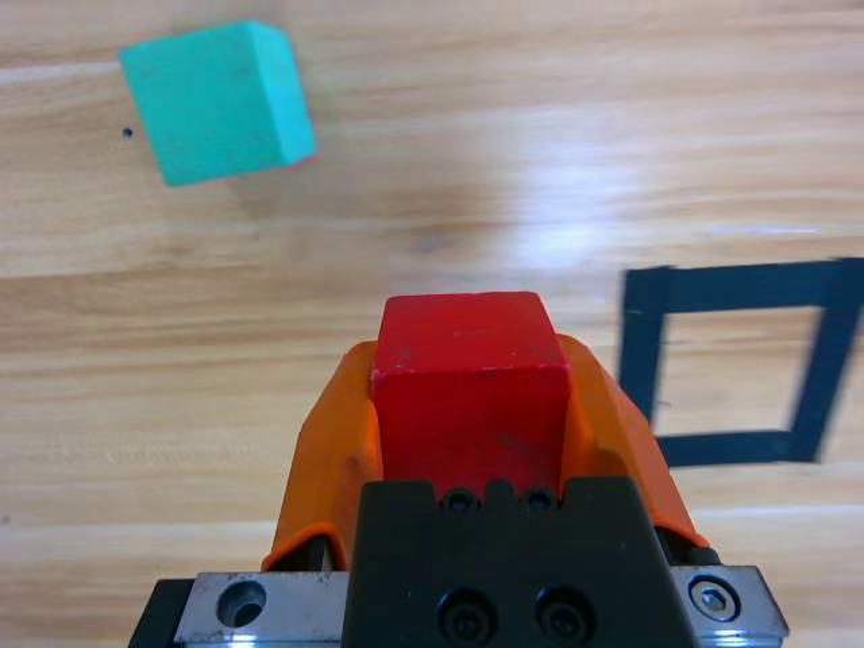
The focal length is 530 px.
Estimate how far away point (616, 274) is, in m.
0.21
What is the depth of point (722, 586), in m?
0.07
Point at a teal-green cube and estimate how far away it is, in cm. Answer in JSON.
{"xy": [218, 93], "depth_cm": 15.3}
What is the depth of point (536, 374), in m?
0.11
